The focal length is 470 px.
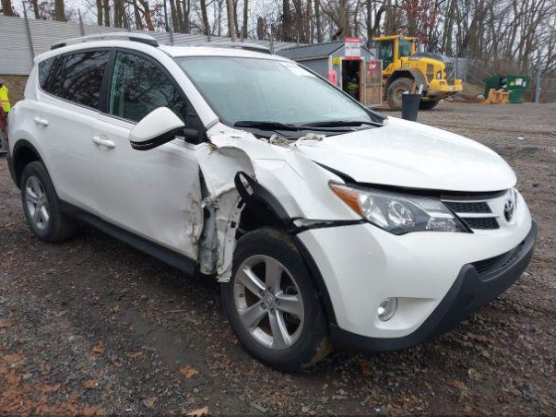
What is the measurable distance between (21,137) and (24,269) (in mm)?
1280

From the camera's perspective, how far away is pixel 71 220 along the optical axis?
4397 millimetres

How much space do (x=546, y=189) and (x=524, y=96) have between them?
84.8 ft

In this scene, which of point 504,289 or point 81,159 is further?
point 81,159

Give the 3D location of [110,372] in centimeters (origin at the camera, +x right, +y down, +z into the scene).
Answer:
(-94, 91, 264)

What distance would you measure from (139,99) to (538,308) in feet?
10.1

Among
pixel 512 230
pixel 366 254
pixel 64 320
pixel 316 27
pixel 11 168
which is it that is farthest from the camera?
pixel 316 27

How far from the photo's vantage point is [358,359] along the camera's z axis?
2.72m

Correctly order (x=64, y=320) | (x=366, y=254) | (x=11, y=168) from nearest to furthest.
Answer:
(x=366, y=254) < (x=64, y=320) < (x=11, y=168)

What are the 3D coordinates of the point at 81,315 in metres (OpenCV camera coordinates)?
(-1.35, 0.74, 3.25)

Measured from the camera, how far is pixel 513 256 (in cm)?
248

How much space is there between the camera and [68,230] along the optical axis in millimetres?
4421

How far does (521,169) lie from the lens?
7129 millimetres

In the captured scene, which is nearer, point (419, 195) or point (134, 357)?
point (419, 195)

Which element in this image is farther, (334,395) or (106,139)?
(106,139)

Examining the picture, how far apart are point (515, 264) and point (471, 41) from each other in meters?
43.9

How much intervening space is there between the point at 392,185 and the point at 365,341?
729 millimetres

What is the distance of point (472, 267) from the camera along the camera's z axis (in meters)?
2.17

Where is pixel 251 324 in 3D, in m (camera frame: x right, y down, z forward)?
(-0.15, 0.65, 2.66)

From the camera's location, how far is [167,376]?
8.51ft

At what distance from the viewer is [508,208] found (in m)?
2.56

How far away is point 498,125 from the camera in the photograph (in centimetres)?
1280

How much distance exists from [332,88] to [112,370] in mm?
2714
